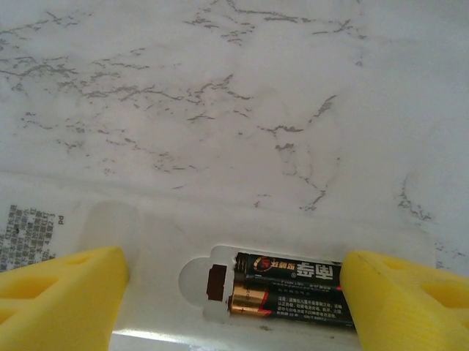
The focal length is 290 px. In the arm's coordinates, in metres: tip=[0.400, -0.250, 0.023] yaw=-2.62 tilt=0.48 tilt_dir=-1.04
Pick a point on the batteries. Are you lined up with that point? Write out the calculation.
Batteries: at (292, 289)
Spot straight below the gripper: (236, 263)
Error right in the image ~ 0.018 m
Error up in the image ~ -0.008 m
Image right, in the arm's axes = (cos(yaw), sin(yaw)) = (cos(-2.62), sin(-2.62)) = (-0.867, -0.498)
Image up, in the arm's axes = (-sin(yaw), cos(yaw)) = (0.498, -0.867)
Move = error right * image right + error up * image up = 0.018 * (-0.867, -0.498) + (-0.008) * (0.498, -0.867) = (-0.020, -0.002) m
Goal = tip + move = (0.400, -0.250) + (-0.020, -0.002) = (0.380, -0.252) m
Length of the move = sqrt((-0.020)**2 + (-0.002)**2) = 0.02010 m
Lined up (within 0.02 m)? 0.02010 >= 0.02, so no
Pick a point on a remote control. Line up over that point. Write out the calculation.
Remote control: at (158, 240)
Spot straight below the gripper: (236, 263)
Error right in the image ~ -0.027 m
Error up in the image ~ 0.006 m
Image right, in the arm's axes = (cos(yaw), sin(yaw)) = (cos(-2.62), sin(-2.62)) = (-0.867, -0.498)
Image up, in the arm's axes = (-sin(yaw), cos(yaw)) = (0.498, -0.867)
Move = error right * image right + error up * image up = -0.027 * (-0.867, -0.498) + 0.006 * (0.498, -0.867) = (0.026, 0.008) m
Goal = tip + move = (0.400, -0.250) + (0.026, 0.008) = (0.426, -0.242) m
Length of the move = sqrt(0.026**2 + 0.008**2) = 0.027 m
Lined up before moving (within 0.02 m)? 0.027 >= 0.02, so no
